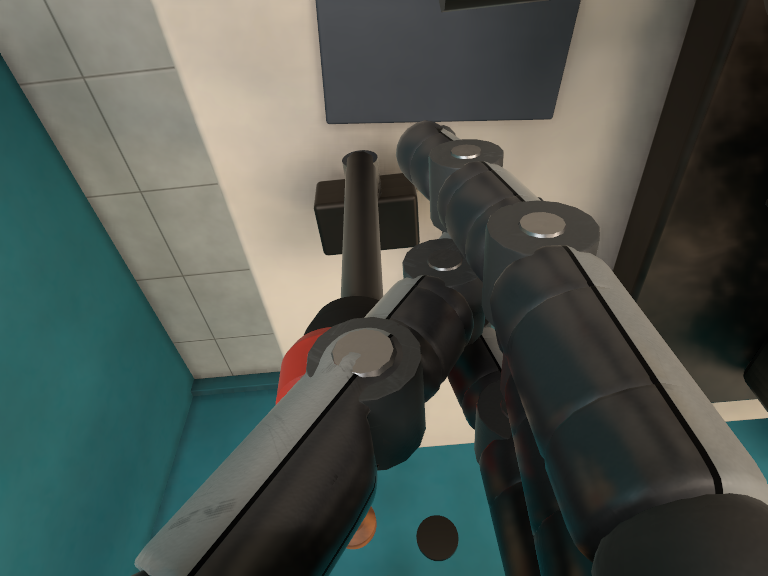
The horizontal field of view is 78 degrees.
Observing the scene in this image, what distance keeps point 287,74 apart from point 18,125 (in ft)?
3.491

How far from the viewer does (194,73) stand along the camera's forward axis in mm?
349

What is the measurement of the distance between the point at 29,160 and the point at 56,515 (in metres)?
0.812

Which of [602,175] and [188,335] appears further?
[188,335]

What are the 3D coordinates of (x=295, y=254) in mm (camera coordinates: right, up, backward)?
(-86, 33, -465)

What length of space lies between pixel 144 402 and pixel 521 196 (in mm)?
1632

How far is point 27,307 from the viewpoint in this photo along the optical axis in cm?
105.0

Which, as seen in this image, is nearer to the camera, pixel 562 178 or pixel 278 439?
pixel 278 439

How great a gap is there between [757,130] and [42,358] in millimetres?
1305

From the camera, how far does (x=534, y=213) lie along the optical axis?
0.257ft

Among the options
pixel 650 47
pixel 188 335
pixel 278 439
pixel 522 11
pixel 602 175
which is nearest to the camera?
pixel 278 439

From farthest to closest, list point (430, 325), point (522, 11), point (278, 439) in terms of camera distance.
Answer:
1. point (522, 11)
2. point (430, 325)
3. point (278, 439)

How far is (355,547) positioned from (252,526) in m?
1.089

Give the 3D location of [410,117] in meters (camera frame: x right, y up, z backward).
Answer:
(0.021, 0.133, -0.373)

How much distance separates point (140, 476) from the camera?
1.417 m

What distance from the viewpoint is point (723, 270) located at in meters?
0.435

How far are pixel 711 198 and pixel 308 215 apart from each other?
1.101ft

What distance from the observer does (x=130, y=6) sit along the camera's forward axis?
993 millimetres

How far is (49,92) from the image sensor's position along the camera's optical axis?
110.2cm

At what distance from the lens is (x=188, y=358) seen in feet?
5.760

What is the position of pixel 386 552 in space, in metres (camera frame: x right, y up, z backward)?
(0.007, -0.748, -1.348)

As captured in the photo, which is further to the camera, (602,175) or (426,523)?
(426,523)

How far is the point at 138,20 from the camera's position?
101.0cm
